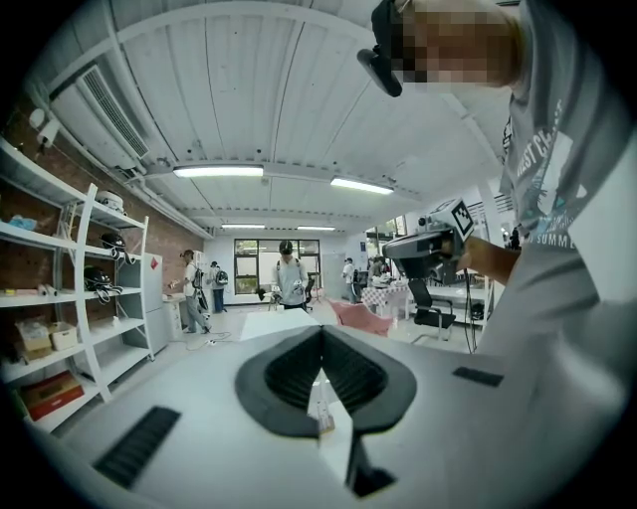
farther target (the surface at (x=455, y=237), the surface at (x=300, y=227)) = the surface at (x=300, y=227)
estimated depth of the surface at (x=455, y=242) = 0.21 meters
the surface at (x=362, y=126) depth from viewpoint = 1.47 meters
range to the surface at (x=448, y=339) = 1.65 meters
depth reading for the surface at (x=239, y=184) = 2.50 meters
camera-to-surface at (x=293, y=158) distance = 2.02 meters
